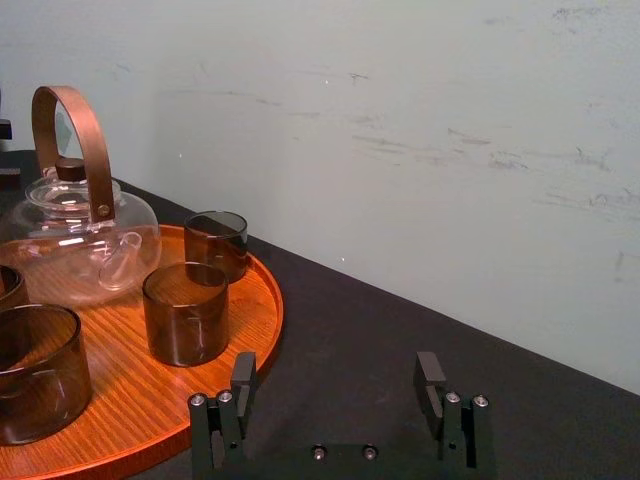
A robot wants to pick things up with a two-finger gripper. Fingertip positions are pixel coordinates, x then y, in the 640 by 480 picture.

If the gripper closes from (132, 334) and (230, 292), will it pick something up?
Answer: Yes

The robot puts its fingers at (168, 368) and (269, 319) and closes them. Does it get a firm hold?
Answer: No

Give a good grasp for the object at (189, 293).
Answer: [[130, 316], [240, 307]]

